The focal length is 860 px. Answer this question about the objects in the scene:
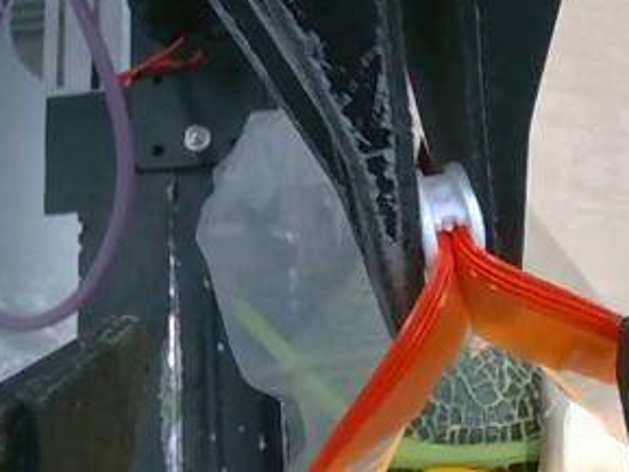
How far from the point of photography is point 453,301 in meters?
0.128

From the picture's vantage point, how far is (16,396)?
0.107 metres

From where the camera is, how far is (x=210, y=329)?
425 millimetres

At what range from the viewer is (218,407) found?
0.414 metres

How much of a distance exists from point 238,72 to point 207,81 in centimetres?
1.7

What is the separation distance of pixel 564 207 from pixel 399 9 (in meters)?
0.338

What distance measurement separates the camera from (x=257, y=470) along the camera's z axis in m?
0.405

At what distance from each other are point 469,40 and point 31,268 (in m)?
0.374

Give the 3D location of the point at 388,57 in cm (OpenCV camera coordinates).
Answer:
(0.9, -2.2, 10.5)

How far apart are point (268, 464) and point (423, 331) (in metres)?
0.298

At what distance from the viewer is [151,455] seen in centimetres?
41.0

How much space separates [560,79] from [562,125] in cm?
2.6

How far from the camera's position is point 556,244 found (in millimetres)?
416

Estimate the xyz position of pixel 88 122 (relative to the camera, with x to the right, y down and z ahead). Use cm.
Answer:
(-11.8, -5.9, 45.9)

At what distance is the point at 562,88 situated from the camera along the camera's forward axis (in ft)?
1.433

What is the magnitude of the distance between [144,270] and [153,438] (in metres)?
0.082

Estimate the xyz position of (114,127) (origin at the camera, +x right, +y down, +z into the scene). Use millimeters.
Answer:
(-103, -56, 454)

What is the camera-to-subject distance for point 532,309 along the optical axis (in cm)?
13.1
